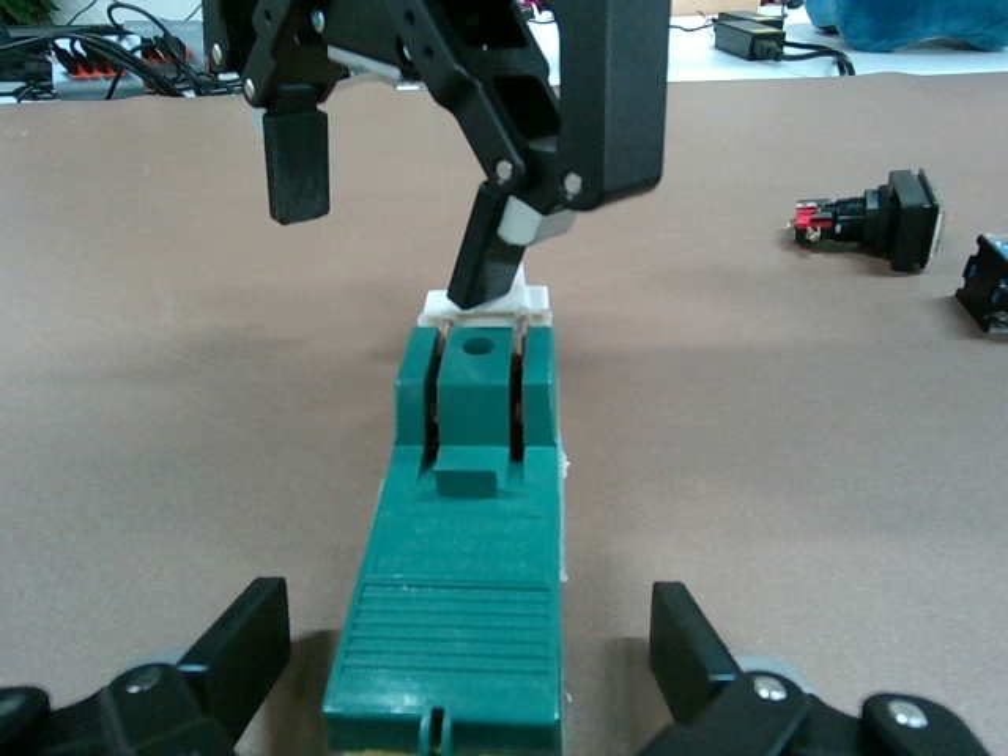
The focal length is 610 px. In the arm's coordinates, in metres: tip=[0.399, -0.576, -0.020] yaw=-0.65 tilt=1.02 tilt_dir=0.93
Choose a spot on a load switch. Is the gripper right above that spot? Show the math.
Load switch: pixel (465, 585)
Where the gripper would land: (470, 615)
Gap right in the image ≈ 0.002 m
Gap up in the image ≈ -0.020 m (measured in the arm's xy plane; from this camera angle, the point appears above the landing spot)
Image right, in the arm's axes = (cos(yaw), sin(yaw)) = (cos(-0.65), sin(-0.65)) = (0.796, -0.605)
Image up, in the arm's axes = (-sin(yaw), cos(yaw)) = (0.605, 0.796)
Move = gap right * image right + gap up * image up = 0.002 * (0.796, -0.605) + (-0.020) * (0.605, 0.796) = (-0.011, -0.017) m
New position = tip + move = (0.399, -0.576) + (-0.011, -0.017) = (0.388, -0.593) m
Distance to move = sqrt((-0.011)^2 + (-0.017)^2) = 0.02025 m
Lined up (within 0.02 m)? 0.02025 >= 0.02, so no
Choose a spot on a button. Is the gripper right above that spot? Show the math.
Button: pixel (874, 218)
Where the gripper would land: (470, 615)
Gap right in the image ≈ 0.191 m
Gap up in the image ≈ 0.192 m
Image right, in the arm's axes = (cos(yaw), sin(yaw)) = (cos(-0.65), sin(-0.65)) = (0.796, -0.605)
Image up, in the arm's axes = (-sin(yaw), cos(yaw)) = (0.605, 0.796)
Move = gap right * image right + gap up * image up = 0.191 * (0.796, -0.605) + 0.192 * (0.605, 0.796) = (0.268, 0.037) m
New position = tip + move = (0.399, -0.576) + (0.268, 0.037) = (0.667, -0.539) m
Distance to move = sqrt(0.268^2 + 0.037^2) = 0.271 m
Lined up (within 0.02 m)? 0.271 >= 0.02, so no
